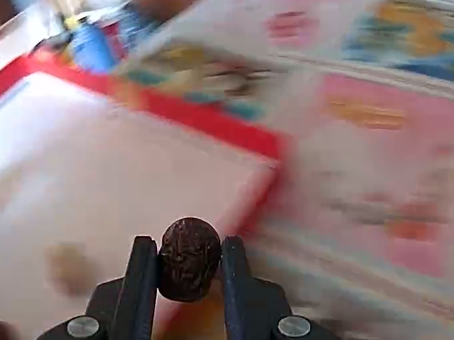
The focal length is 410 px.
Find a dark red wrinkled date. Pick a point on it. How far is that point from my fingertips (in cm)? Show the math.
Where the fingertips would meet: pixel (191, 255), depth: about 12.9 cm
Dark red wrinkled date: pixel (190, 258), depth: about 11.5 cm
Ahead = object depth - fingertip depth = 11.5 - 12.9 = -1.4 cm
Right of the fingertips: about -0.1 cm
Down from the fingertips: about -0.3 cm
Distance = sqrt(ahead^2 + right^2 + down^2) = sqrt((-1.4)^2 + (-0.1)^2 + (-0.3)^2) = 1.4 cm
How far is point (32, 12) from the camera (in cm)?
331.1
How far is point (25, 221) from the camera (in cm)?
23.8
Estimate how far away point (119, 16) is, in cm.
164.4
